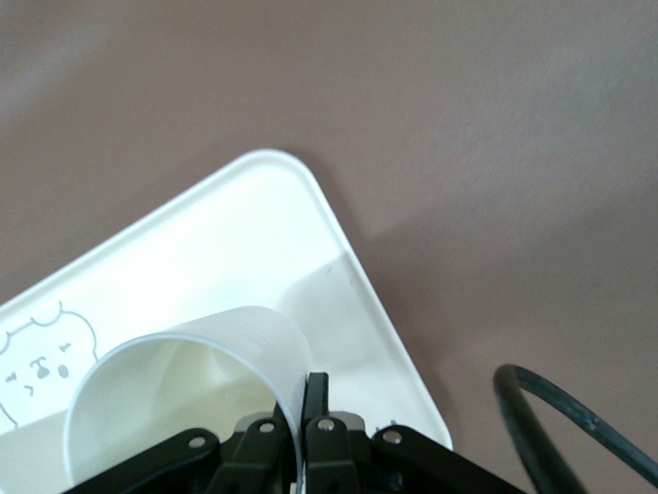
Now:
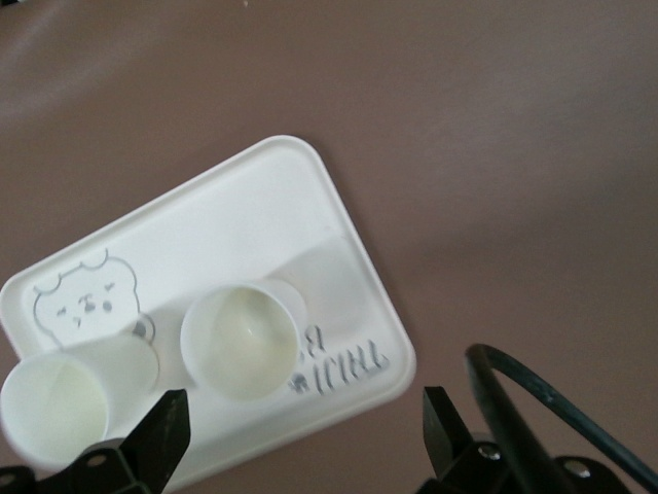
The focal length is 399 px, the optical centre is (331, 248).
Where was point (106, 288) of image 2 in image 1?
[61, 349]
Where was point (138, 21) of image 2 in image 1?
[89, 20]
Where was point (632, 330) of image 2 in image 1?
out of view
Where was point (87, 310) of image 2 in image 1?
[41, 376]
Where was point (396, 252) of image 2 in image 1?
[421, 296]
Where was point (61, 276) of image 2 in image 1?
[9, 334]
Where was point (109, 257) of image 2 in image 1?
[63, 311]
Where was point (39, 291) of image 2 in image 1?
out of view
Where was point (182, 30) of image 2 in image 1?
[141, 27]
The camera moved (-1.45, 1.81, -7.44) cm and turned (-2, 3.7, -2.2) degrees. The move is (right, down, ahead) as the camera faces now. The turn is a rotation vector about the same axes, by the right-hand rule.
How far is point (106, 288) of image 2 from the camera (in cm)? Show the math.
Same point in image 1: (61, 349)
Lens distortion: small
Corrected for the turn = (61, 349) rotated by (2, -3.7, 2.2) degrees = (20, 327)
Disparity in x = 20 - 106 = -86 px
Pixels from centre = 20 - 331 = -311 px
Depth = (focal length * move right - pixels from centre * move ahead) / disparity = (399 * (-1.45) - (-311) * (-7.44)) / (-86) = (-578.55 - 2313.84) / (-86) = -2892.39 / (-86) = 33.6 cm
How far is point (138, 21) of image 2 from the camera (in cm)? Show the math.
Same point in image 1: (89, 20)
Lens distortion: small
Corrected for the turn = (89, 20) rotated by (2, -3.7, 2.2) degrees = (56, -20)
Disparity in x = 56 - 138 = -82 px
Pixels from centre = 56 - 331 = -275 px
Depth = (focal length * move right - pixels from centre * move ahead) / disparity = (399 * (-1.45) - (-275) * (-7.44)) / (-82) = (-578.55 - 2046) / (-82) = -2624.55 / (-82) = 32.0 cm
